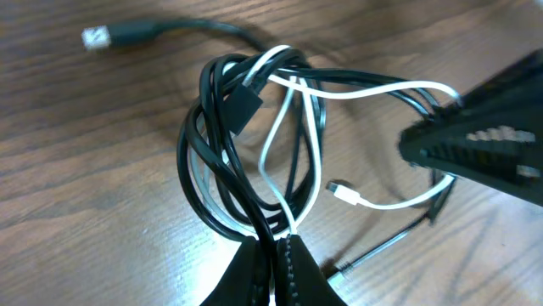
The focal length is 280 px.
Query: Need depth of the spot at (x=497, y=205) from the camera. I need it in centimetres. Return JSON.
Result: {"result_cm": 29}
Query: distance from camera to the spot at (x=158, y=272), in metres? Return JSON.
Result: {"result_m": 0.18}
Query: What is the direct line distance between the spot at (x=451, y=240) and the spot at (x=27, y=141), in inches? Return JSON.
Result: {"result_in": 14}
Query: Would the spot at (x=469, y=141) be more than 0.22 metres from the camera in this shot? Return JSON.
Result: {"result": false}
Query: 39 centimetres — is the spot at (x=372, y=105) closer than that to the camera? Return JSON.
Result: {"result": true}
